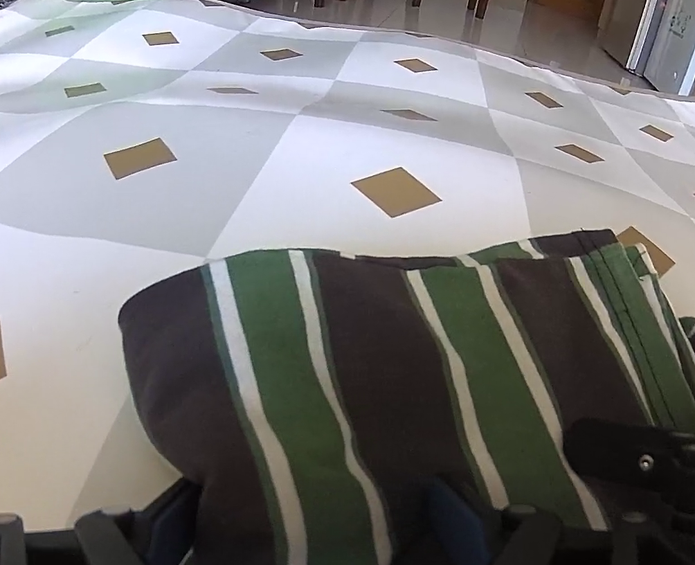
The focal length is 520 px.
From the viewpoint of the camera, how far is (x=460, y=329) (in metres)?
0.184

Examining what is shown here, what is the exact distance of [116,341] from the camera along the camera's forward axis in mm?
202

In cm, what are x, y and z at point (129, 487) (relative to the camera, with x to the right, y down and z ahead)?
(-7.4, 6.7, 15.3)

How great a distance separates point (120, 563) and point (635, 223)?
378 mm

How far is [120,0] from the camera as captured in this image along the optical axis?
0.751 meters

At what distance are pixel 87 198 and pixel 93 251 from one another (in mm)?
57

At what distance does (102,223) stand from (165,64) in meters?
0.397

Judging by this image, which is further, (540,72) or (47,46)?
(540,72)

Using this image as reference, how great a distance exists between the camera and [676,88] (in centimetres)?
183.2

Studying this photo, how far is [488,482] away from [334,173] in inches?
8.98

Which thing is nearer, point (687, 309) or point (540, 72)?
point (687, 309)

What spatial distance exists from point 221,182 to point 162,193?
0.037 meters

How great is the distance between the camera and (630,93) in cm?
72.7

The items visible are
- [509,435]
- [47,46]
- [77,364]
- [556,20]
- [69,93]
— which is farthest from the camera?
[556,20]

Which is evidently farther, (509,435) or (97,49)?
(97,49)

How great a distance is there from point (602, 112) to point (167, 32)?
1.991 ft

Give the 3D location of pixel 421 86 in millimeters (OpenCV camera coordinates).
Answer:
(85, -227, 559)

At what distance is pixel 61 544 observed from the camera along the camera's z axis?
0.075m

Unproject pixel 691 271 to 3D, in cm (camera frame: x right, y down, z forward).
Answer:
(23.9, -1.7, 30.3)

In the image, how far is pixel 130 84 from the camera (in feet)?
1.658

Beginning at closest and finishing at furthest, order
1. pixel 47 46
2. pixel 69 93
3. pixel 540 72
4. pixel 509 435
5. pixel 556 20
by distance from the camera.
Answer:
pixel 509 435, pixel 69 93, pixel 47 46, pixel 540 72, pixel 556 20

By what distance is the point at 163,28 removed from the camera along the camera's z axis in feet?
2.145

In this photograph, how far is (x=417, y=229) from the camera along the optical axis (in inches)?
11.31
